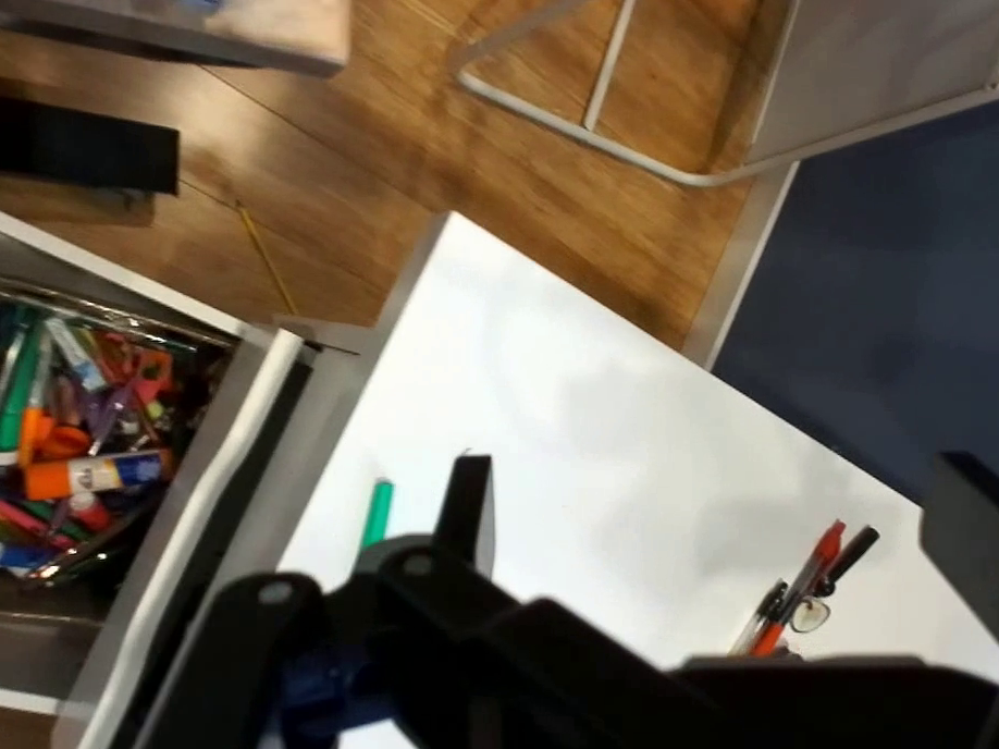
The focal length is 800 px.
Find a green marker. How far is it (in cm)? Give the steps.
Location: (381, 510)
Edge pixels: (371, 544), (386, 481)
Size in the image = sqrt((386 - 371)^2 + (544 - 481)^2) = 65 px
True size: about 3.2 cm
Depth = focal length * true size / size in the image = 800 * 3.2 / 65 = 39.4 cm
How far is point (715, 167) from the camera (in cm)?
140.6
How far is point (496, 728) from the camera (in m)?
0.097
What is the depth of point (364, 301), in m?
1.120
